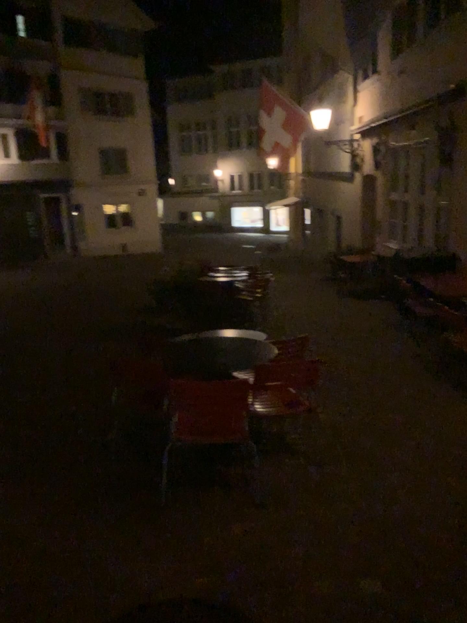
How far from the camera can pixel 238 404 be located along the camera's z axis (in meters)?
2.98

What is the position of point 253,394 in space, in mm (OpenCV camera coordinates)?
(124, 542, 3156)

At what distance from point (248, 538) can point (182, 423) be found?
73 cm

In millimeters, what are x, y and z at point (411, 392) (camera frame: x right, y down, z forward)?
(1551, 756, 4527)

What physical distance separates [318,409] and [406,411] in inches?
26.8

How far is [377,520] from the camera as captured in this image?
2.69 m

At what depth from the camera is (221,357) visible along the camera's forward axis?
3.15 metres

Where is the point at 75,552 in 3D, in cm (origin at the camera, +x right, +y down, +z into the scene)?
(-74, 117, 246)

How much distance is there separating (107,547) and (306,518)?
101 cm

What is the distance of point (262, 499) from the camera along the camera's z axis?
9.57 ft

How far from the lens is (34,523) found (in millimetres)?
2707

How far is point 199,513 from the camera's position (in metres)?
2.79

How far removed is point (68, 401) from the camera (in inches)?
175

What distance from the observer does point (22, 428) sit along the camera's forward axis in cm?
392

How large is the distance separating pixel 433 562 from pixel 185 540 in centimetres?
115

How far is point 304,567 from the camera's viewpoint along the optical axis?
2342mm
